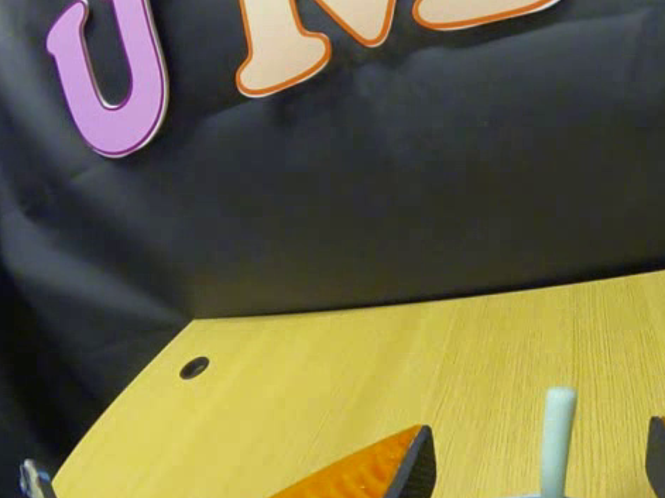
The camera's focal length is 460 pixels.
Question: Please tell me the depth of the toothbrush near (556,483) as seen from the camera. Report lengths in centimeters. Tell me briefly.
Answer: Close to 15.8 cm.

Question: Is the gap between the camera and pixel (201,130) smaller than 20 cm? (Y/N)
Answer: N

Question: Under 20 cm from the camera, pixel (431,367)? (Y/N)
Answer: N

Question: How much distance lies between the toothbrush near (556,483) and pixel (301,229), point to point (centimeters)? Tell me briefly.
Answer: Close to 47.1 cm.

